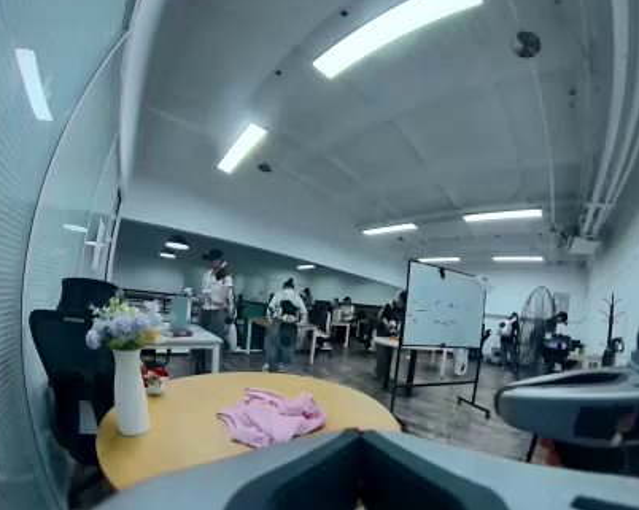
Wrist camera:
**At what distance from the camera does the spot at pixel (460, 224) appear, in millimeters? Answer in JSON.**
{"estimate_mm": 4912}

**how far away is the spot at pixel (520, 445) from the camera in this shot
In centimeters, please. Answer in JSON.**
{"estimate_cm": 127.0}

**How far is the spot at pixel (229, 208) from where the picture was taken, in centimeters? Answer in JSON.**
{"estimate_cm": 438.0}

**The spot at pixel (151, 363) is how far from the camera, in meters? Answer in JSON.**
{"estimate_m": 2.107}

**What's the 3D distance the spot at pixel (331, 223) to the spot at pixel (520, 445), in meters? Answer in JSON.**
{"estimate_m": 5.234}

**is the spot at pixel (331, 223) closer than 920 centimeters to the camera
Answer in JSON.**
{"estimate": true}

